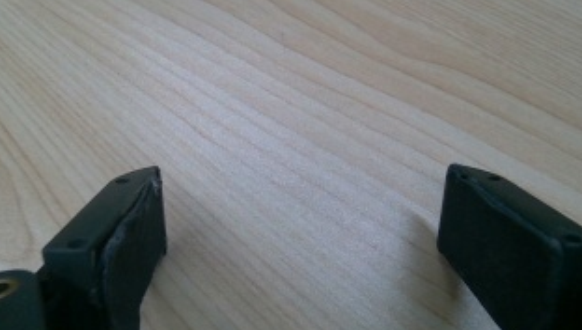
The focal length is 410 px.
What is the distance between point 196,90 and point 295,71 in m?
0.03

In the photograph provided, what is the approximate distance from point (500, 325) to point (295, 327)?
44 mm

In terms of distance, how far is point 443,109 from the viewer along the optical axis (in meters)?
0.13

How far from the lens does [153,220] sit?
0.269ft

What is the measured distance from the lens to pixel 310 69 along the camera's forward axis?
5.37 inches

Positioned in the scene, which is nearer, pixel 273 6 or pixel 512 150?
pixel 512 150

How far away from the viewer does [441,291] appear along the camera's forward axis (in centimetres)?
10.4

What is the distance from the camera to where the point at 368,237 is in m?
0.11

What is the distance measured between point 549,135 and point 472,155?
2.7 centimetres

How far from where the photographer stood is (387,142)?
4.88 inches

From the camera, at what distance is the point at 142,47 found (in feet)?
0.45

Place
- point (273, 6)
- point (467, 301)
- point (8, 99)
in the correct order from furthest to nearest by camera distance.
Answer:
point (273, 6) → point (8, 99) → point (467, 301)

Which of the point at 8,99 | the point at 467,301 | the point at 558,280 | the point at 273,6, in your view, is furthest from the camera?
the point at 273,6

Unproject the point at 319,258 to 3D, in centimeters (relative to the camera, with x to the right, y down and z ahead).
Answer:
(0.7, 2.4, 10.6)

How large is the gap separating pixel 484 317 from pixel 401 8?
0.11 meters

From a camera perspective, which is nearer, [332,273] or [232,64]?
[332,273]

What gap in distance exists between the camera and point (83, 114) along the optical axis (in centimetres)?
12.3

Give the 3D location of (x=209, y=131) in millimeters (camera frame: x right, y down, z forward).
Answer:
(-25, -10, 123)

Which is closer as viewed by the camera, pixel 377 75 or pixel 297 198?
pixel 297 198

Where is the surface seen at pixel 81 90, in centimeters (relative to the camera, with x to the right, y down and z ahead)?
(-6.8, -2.4, 12.8)

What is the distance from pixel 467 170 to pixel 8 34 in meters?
0.15

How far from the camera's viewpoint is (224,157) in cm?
11.9

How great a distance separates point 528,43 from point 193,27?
120 mm
